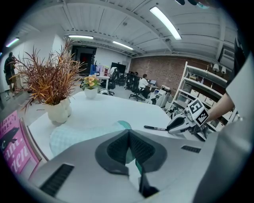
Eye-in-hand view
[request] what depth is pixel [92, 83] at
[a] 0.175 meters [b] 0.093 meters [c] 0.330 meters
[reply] [c]
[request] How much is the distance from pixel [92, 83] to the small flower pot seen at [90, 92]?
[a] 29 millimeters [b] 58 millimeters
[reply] [b]
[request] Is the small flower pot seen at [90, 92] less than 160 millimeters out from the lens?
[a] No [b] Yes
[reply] [a]
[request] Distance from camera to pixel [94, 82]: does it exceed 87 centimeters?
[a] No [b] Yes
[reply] [a]
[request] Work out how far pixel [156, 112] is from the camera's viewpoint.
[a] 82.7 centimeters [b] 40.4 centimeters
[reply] [b]
